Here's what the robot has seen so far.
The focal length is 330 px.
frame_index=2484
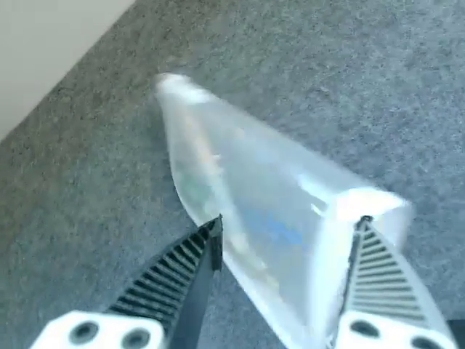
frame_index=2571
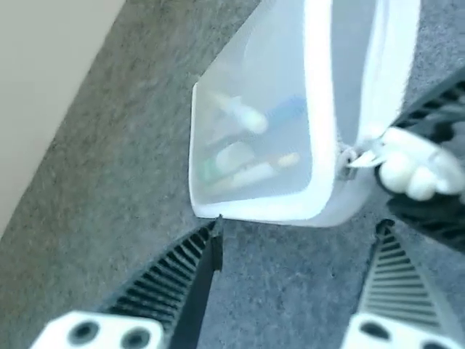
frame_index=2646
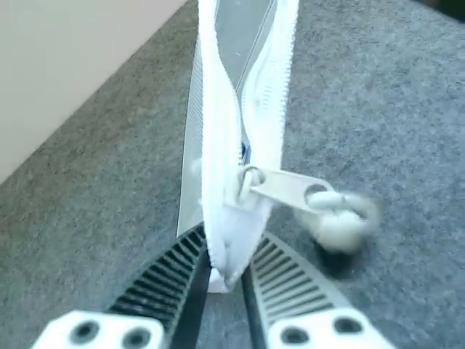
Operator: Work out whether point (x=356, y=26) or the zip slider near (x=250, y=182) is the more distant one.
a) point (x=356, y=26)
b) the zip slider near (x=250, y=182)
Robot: a
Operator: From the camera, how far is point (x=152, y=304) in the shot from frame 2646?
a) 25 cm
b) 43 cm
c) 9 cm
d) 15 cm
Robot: c
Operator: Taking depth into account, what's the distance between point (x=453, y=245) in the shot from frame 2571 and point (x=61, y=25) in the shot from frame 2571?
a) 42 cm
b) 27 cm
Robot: a
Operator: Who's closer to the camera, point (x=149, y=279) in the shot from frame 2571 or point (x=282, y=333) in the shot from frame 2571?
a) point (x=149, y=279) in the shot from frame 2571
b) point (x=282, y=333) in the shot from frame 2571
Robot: a
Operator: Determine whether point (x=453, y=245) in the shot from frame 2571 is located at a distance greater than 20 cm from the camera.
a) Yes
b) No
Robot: b
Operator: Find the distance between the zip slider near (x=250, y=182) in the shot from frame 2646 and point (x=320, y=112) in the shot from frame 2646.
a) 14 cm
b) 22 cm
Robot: b
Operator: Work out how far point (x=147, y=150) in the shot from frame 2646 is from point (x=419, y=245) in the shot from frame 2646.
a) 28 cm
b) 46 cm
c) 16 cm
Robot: a
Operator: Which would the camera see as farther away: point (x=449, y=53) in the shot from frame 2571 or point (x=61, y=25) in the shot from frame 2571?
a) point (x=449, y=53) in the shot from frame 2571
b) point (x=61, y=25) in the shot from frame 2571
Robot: b
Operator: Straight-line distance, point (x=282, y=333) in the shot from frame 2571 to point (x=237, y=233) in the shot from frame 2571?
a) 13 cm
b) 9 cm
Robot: b
